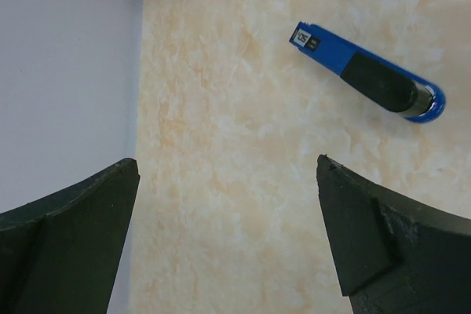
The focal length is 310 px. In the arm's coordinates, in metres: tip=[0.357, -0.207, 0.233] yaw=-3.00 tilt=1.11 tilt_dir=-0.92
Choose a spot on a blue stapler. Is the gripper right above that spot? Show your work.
Blue stapler: pixel (403, 93)
Going straight down, the gripper lands at: (377, 149)
Error right in the image ≈ 0.042 m
Error up in the image ≈ 0.045 m
Image right, in the arm's axes = (cos(yaw), sin(yaw)) = (cos(-3.00), sin(-3.00)) = (-0.990, -0.141)
Image up, in the arm's axes = (-sin(yaw), cos(yaw)) = (0.141, -0.990)
Move = error right × image right + error up × image up = 0.042 × (-0.990, -0.141) + 0.045 × (0.141, -0.990) = (-0.035, -0.050) m
Goal = tip + move = (0.357, -0.207) + (-0.035, -0.050) = (0.322, -0.257) m
Distance to move = √((-0.035)² + (-0.050)²) = 0.061 m
Lined up (within 0.02 m)? 0.061 ≥ 0.02, so no
